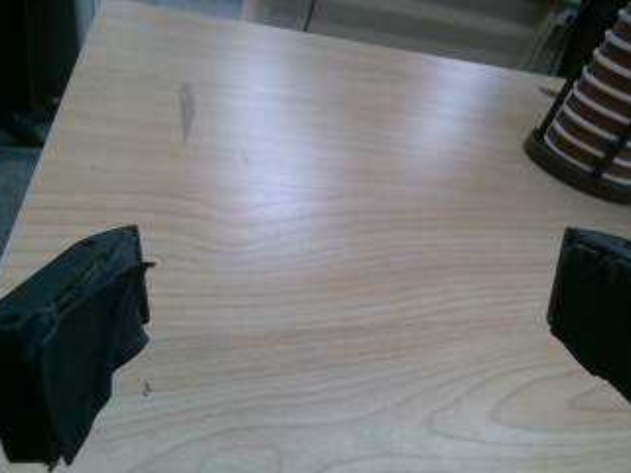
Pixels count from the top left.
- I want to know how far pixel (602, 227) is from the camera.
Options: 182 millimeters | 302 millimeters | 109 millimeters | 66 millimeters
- 302 millimeters
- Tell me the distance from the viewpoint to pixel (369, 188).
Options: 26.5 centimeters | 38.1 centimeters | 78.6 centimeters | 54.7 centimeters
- 26.5 centimeters
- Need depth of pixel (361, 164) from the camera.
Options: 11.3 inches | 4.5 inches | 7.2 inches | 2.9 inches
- 11.3 inches
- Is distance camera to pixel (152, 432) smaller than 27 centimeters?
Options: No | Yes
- Yes
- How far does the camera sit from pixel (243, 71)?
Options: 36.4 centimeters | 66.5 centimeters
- 36.4 centimeters
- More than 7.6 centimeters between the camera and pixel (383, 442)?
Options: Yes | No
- Yes
